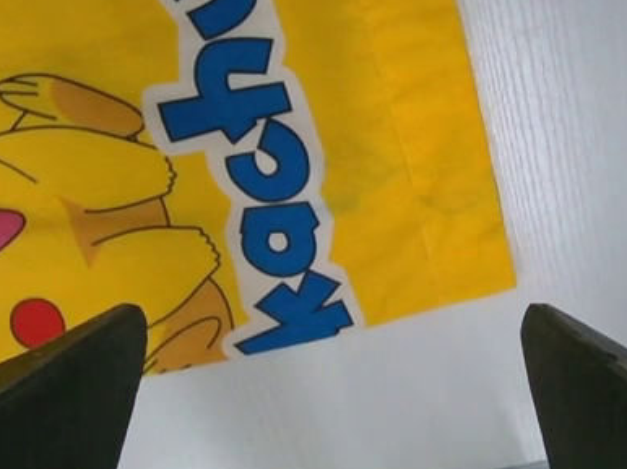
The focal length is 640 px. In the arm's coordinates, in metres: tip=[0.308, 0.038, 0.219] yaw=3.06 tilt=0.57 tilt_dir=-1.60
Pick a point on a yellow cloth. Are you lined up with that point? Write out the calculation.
Yellow cloth: pixel (158, 75)
Going straight down, the gripper lands at: (349, 152)
Offset right in the picture ≈ -0.100 m
Offset up in the picture ≈ 0.040 m
Picture right, in the arm's axes = (cos(yaw), sin(yaw)) = (cos(3.06), sin(3.06)) = (-0.997, 0.082)
Picture up, in the arm's axes = (-sin(yaw), cos(yaw)) = (-0.082, -0.997)
Move = offset right * picture right + offset up * picture up = -0.100 * (-0.997, 0.082) + 0.040 * (-0.082, -0.997) = (0.096, -0.048) m
Goal = tip + move = (0.308, 0.038) + (0.096, -0.048) = (0.404, -0.010) m
Distance to move = sqrt(0.096^2 + (-0.048)^2) = 0.107 m
Lined up (within 0.02 m)? 0.107 >= 0.02, so no
